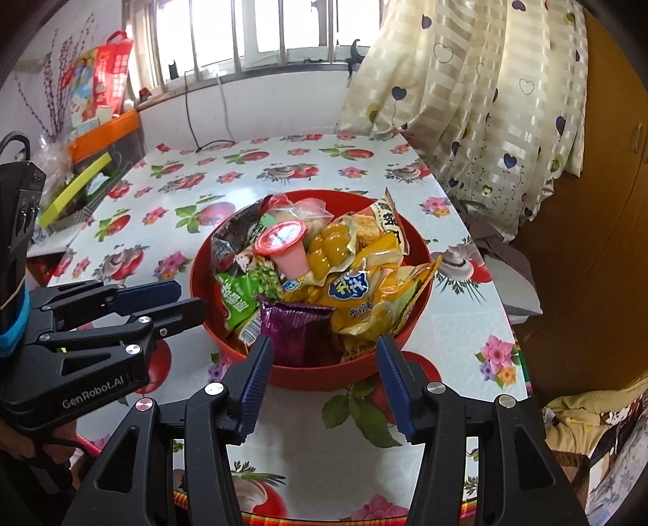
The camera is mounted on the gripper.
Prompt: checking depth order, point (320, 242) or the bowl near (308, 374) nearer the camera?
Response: The bowl near (308, 374).

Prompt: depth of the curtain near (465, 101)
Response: 468 mm.

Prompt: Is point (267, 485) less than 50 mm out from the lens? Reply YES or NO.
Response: NO.

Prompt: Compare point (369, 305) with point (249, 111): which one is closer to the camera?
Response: Point (369, 305).

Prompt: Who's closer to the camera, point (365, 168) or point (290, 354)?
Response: Point (290, 354).

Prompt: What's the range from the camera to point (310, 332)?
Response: 167 mm.

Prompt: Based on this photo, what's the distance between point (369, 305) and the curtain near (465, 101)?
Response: 668 mm.

